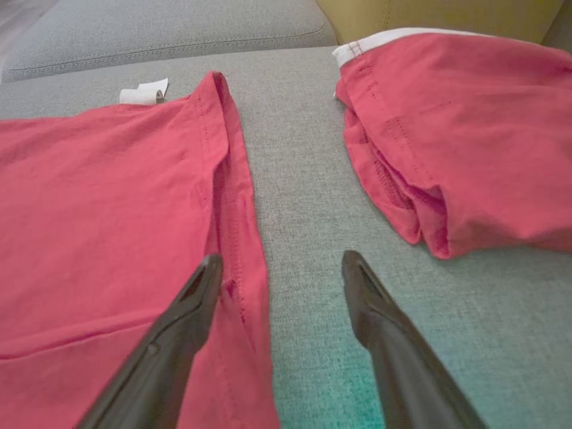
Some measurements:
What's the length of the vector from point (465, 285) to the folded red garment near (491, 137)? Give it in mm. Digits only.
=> 74
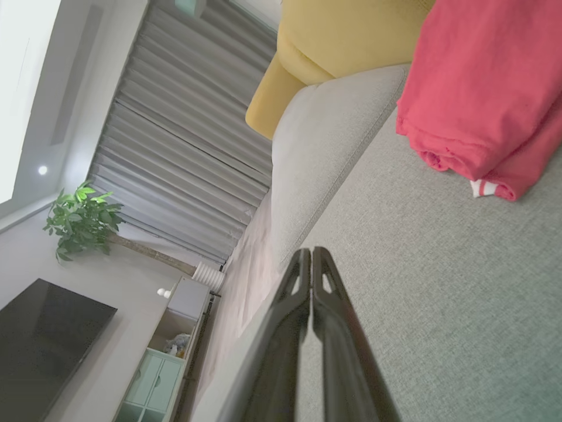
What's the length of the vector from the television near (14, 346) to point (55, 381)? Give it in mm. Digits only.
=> 402
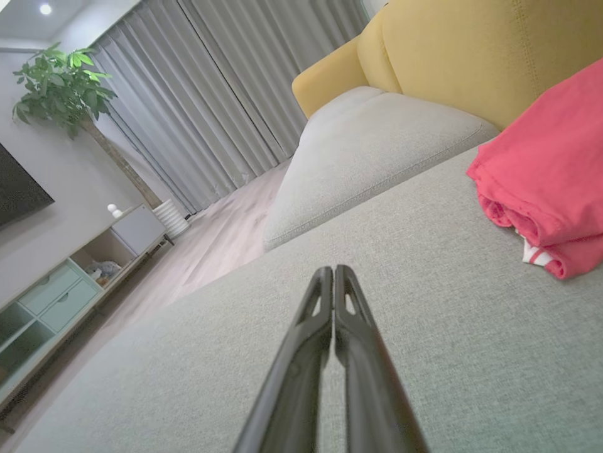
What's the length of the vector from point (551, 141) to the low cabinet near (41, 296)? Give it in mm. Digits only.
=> 2470
